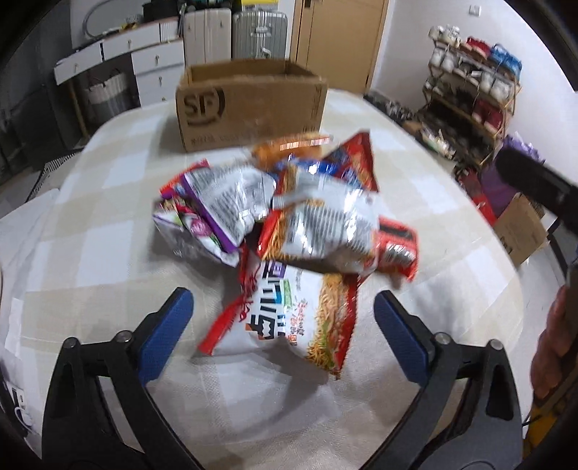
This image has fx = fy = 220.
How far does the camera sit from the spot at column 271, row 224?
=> It's about 15.9 cm away.
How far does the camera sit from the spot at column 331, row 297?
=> It's about 14.4 cm away.
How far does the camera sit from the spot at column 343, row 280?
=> It's about 16.4 cm away.
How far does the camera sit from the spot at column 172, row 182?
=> It's about 22.1 cm away.
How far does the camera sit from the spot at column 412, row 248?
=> It's about 18.3 cm away.
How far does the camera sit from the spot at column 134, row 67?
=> It's about 88.9 cm away.
